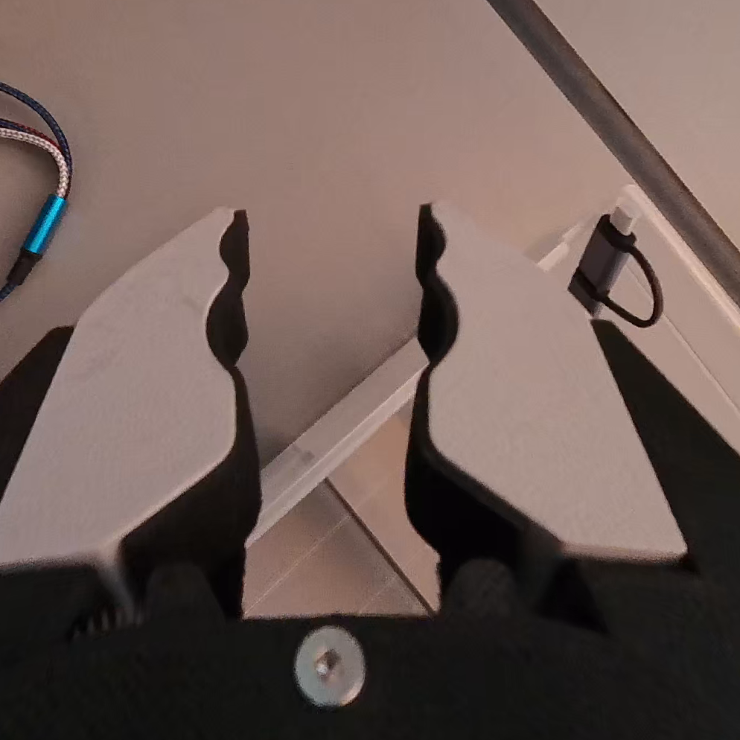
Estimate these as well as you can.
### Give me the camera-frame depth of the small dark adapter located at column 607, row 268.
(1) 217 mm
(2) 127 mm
1

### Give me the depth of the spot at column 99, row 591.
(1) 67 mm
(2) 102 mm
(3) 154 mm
1

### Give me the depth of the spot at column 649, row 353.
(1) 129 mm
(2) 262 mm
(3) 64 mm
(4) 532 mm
2

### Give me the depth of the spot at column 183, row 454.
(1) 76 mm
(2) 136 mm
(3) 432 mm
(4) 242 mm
1

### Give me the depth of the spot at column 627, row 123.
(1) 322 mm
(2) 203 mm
1

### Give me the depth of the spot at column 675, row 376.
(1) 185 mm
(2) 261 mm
2

